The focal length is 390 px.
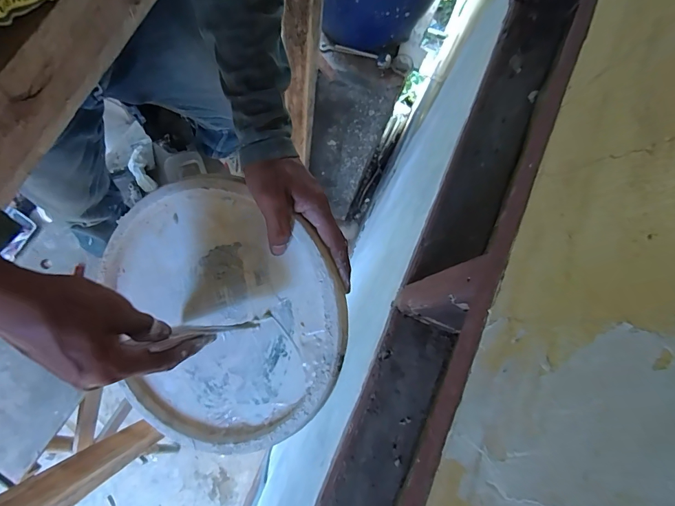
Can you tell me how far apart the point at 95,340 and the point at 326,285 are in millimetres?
197

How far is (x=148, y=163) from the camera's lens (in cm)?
112.5

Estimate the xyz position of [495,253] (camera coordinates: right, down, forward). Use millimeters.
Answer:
(146, 0, 382)

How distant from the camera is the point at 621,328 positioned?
20.5cm

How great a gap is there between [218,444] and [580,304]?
35.7cm

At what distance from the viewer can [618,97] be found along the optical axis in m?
0.294

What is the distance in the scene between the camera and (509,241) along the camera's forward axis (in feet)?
1.170

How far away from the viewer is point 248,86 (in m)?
0.346

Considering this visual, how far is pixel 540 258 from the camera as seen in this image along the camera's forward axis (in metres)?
0.302

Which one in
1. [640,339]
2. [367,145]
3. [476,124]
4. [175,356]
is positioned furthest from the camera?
[367,145]

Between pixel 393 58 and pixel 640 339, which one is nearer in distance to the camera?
pixel 640 339

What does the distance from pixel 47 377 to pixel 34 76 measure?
99.1 centimetres

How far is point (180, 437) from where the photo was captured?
412 mm

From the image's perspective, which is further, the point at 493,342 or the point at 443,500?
the point at 493,342

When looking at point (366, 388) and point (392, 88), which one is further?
point (392, 88)

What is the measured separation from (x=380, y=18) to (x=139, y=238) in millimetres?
1132

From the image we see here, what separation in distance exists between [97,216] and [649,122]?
33.45 inches

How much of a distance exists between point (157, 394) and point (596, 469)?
42.1 centimetres

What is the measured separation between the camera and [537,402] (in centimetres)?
23.6

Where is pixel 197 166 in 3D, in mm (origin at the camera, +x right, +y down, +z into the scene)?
(-443, -270, 1166)

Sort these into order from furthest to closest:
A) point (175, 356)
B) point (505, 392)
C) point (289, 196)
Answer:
point (289, 196)
point (175, 356)
point (505, 392)

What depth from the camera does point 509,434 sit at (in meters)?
0.246

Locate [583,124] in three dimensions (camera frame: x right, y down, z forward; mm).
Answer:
(186, -99, 320)
